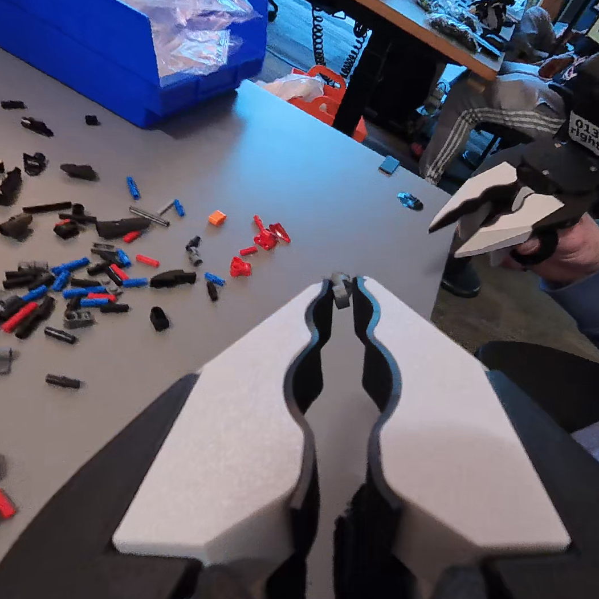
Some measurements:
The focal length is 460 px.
In this image, the depth of the spot at (77, 194) is roughly 37.9 cm.
In this image, the depth of the spot at (343, 347) is roughly 35.3 cm.
In this image, the depth of the spot at (556, 29) is roughly 277.4 cm.
In this image, the depth of the spot at (412, 365) is roughly 9.4 cm.
In this image, the depth of the spot at (381, 406) is roughly 10.4 cm.
